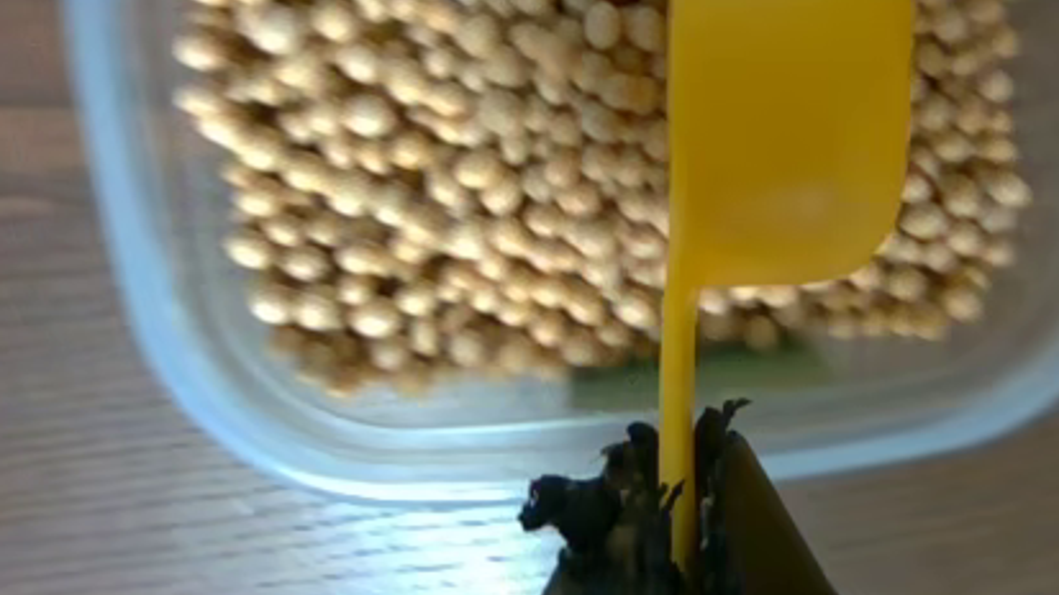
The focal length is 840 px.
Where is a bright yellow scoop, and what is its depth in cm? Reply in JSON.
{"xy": [793, 11], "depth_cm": 10.4}
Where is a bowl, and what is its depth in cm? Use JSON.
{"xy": [901, 401], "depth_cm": 14.2}
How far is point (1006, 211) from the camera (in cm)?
15.4
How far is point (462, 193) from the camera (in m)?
0.137
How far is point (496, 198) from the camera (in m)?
0.138
